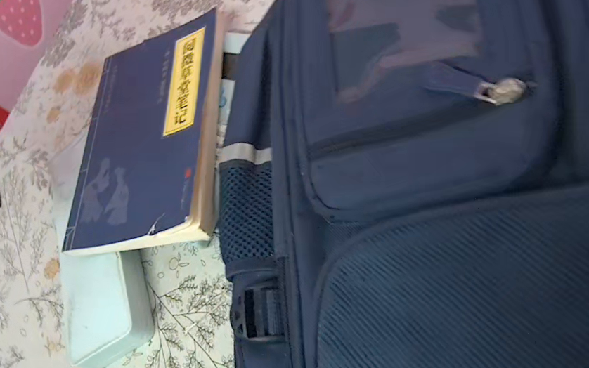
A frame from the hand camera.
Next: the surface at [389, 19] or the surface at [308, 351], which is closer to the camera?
The surface at [308, 351]
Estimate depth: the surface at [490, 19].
9.8 inches
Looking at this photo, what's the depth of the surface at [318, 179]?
10.2 inches
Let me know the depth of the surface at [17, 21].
22.7 inches
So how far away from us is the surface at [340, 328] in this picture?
8.5 inches
